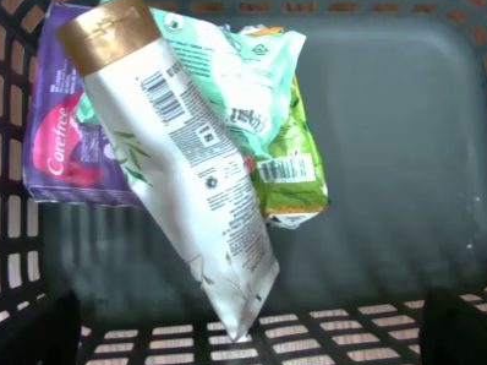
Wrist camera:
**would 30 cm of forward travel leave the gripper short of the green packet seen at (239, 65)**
No.

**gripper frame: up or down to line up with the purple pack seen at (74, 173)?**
down

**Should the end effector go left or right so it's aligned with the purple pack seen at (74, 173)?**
left

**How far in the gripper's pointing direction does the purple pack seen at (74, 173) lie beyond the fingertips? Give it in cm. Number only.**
14.4

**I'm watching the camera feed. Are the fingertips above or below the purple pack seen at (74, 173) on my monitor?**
Below.

